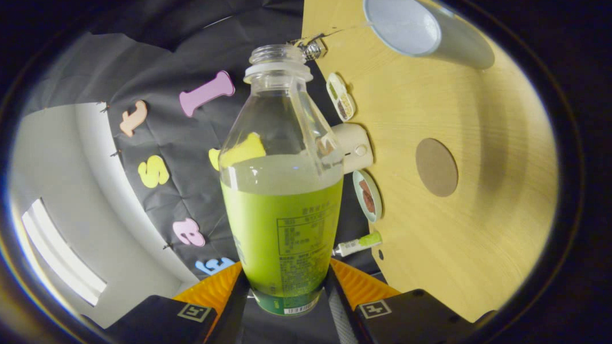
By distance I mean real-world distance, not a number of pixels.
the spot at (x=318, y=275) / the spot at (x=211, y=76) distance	938 mm.
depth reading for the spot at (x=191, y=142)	775 mm.
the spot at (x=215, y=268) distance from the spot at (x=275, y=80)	1360 mm.
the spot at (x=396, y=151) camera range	423 mm.
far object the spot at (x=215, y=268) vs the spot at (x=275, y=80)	The spot at (x=215, y=268).
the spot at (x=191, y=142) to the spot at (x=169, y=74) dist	486 mm.
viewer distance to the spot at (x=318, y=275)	98 mm.
